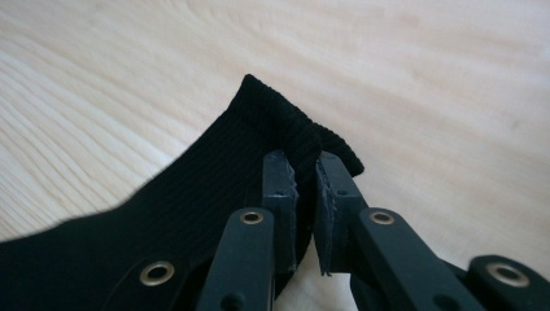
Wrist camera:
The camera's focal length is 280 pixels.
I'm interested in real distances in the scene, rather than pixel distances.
Distance (point x=335, y=117, point x=183, y=166):
8.6 cm
point x=459, y=73 farther than point x=65, y=252 by:
4.6 cm
d_depth(point x=335, y=117, point x=346, y=205):
8.3 cm
point x=398, y=148 camera distance:
14.0 cm
distance from camera to point x=201, y=86:
18.5 cm
viewer distance to point x=183, y=166:
14.5 cm
direct distance point x=346, y=205–point x=201, y=86:
14.3 cm
